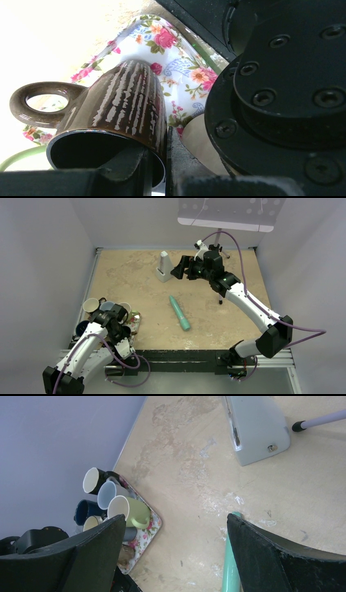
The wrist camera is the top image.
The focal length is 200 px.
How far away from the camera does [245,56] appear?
6.4 centimetres

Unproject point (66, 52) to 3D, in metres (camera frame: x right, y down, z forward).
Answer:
(-0.094, -0.040, 0.175)

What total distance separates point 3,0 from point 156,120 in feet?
0.481

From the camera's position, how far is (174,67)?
181 millimetres

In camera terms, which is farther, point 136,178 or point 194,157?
point 194,157

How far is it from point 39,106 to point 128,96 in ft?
0.470

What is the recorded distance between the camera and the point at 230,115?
63 millimetres

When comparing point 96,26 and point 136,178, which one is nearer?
point 136,178

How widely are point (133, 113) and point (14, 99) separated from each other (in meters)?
0.065

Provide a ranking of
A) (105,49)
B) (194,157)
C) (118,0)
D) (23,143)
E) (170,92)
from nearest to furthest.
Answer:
(194,157) < (118,0) < (105,49) < (170,92) < (23,143)

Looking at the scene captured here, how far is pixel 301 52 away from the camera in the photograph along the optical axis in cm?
5.3

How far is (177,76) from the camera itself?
187mm

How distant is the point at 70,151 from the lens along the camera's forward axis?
122mm

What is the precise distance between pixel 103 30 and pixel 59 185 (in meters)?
0.153

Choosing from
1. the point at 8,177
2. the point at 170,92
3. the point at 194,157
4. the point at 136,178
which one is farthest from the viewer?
the point at 170,92

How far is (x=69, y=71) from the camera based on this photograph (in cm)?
18.8

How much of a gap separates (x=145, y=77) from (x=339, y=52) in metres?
0.114

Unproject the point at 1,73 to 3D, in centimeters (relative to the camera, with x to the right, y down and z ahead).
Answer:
(-16.3, -2.3, 18.9)

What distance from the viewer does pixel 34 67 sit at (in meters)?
0.185

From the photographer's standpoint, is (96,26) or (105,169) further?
(96,26)

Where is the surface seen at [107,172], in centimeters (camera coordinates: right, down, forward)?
(-2.3, 2.5, 6.9)

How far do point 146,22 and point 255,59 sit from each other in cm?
11.4

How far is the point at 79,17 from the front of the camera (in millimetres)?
157
